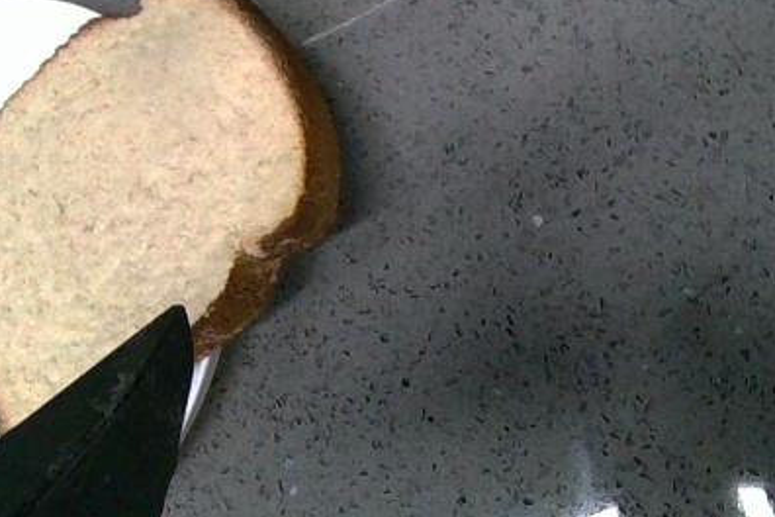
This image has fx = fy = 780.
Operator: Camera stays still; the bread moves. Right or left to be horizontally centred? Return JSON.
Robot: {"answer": "right"}
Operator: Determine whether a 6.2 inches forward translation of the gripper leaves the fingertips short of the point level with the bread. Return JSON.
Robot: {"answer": false}
